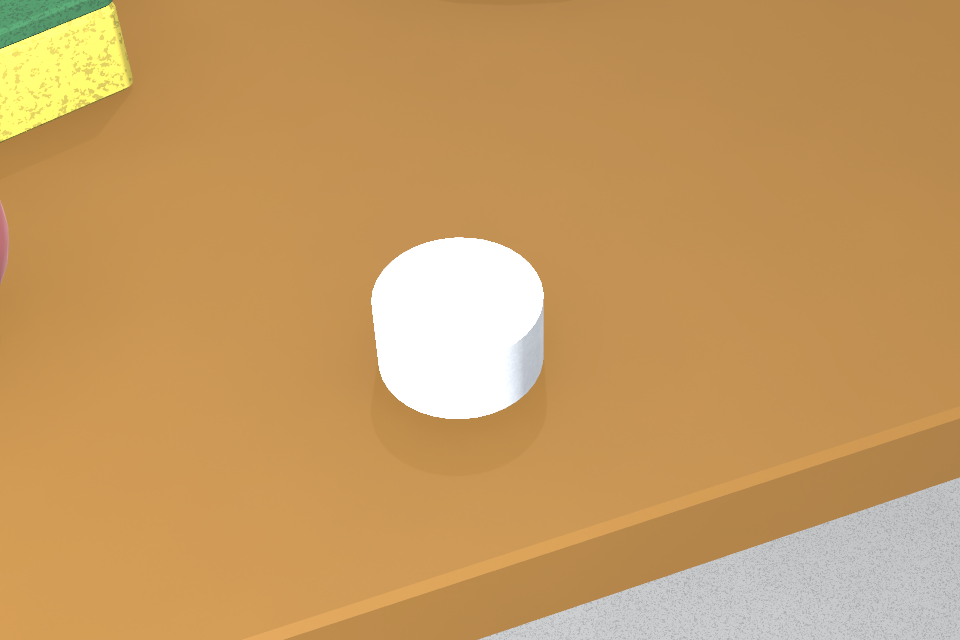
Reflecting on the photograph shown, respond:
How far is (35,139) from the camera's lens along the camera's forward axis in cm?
45.2

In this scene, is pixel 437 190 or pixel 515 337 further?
pixel 437 190

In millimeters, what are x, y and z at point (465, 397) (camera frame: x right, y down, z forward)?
(-3, 19, 367)

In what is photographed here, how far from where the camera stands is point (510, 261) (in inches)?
14.96

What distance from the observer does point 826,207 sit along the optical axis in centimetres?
42.1

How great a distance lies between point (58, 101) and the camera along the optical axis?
1.484 ft

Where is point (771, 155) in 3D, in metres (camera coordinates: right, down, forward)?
(0.083, -0.047, 0.437)

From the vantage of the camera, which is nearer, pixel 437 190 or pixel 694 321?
pixel 694 321

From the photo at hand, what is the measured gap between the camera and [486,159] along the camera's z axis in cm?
43.9

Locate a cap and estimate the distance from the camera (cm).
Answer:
(459,327), 36.5 cm

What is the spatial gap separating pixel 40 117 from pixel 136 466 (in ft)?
0.445

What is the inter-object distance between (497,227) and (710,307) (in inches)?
2.49

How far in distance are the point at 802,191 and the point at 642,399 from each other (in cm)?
8.9

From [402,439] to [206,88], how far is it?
5.99 inches

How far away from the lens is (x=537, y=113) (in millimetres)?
453

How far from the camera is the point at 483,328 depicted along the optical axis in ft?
1.196

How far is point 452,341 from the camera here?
0.362 m

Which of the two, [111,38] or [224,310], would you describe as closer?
[224,310]
